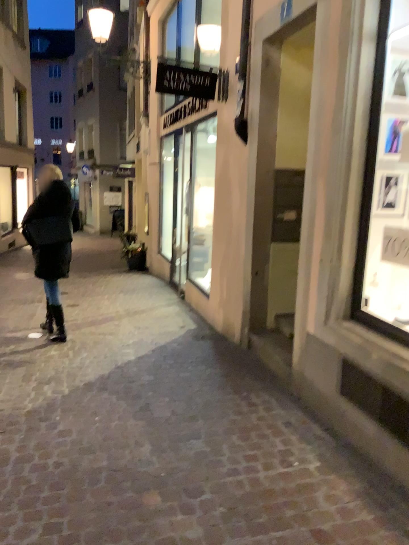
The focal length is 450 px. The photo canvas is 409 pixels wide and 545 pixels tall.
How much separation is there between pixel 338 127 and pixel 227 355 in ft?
7.17

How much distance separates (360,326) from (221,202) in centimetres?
247

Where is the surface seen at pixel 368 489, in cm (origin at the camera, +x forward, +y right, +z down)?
(212, 78, 105)

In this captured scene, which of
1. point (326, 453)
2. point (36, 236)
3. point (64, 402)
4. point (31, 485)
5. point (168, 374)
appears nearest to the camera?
point (31, 485)

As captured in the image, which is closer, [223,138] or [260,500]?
[260,500]

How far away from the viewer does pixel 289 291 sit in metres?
4.20

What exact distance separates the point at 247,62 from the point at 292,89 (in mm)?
515

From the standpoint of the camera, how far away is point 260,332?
435 cm

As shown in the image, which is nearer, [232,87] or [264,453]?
[264,453]

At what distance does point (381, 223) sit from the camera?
282 cm

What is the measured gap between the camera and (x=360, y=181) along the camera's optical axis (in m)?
2.67

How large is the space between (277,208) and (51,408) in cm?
251

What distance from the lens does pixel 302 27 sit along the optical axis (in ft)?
11.7

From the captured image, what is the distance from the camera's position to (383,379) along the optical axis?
238 cm

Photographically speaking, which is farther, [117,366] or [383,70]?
[117,366]

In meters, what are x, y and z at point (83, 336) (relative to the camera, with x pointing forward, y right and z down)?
(4.53, -1.21, 0.70)

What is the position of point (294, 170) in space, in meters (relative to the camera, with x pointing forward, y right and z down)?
(3.97, 0.79, -0.85)

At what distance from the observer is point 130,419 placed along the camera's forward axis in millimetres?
2811

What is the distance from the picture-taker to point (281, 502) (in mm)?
2053

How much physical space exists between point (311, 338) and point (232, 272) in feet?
5.11

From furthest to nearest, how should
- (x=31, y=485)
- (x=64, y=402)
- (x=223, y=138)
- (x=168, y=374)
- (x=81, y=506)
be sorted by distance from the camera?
(x=223, y=138), (x=168, y=374), (x=64, y=402), (x=31, y=485), (x=81, y=506)

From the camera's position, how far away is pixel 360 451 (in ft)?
8.06

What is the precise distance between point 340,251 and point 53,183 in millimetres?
2816
